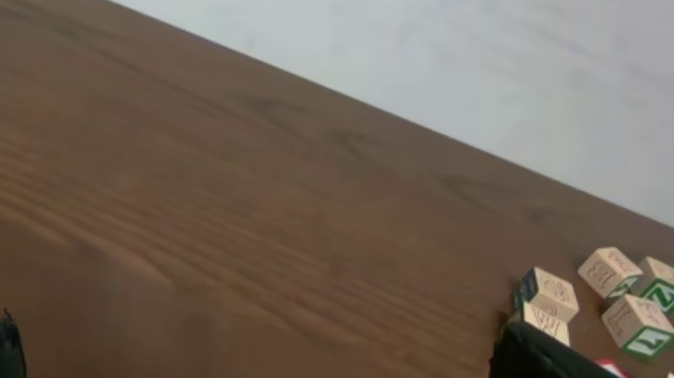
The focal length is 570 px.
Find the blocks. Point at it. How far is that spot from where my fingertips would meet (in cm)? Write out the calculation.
Where the fingertips would meet: pixel (253, 351), depth ≈ 9.5 cm
Blocks: pixel (641, 324), depth ≈ 40.3 cm
Ahead = object depth - fingertip depth = 40.3 - 9.5 = 30.8 cm
Right of the fingertips ≈ 27.5 cm
Down from the fingertips ≈ 9.1 cm
Total distance = √(ahead² + right² + down²) = √(30.8² + 27.5² + 9.1²) = 42.3 cm
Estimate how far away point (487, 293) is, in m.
0.415
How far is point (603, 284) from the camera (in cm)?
46.3
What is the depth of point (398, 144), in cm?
56.3
